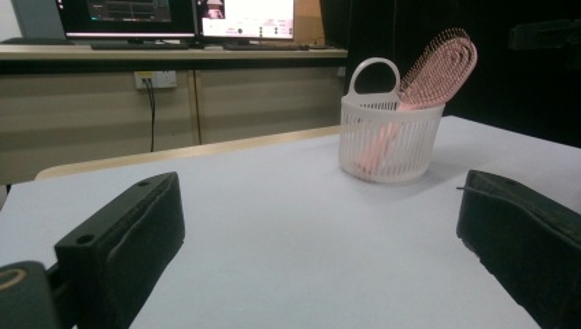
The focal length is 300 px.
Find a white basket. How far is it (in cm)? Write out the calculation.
Location: (388, 136)
Opposite edges: (341, 111), (434, 134)
Apparent size = √((434 - 341)² + (134 - 111)²) = 96 px
True size ≈ 11.6 cm
Distance = focal length · true size / apparent size = 300 · 11.6 / 96 = 36.2 cm
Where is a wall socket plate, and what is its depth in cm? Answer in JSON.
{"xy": [163, 80], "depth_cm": 132.3}
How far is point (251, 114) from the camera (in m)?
1.656
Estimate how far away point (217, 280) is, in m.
0.219
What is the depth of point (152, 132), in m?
1.406
